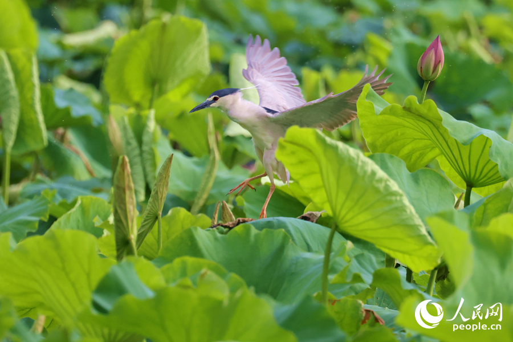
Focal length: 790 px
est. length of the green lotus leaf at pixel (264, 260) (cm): 41.7
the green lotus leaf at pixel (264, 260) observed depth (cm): 160.9
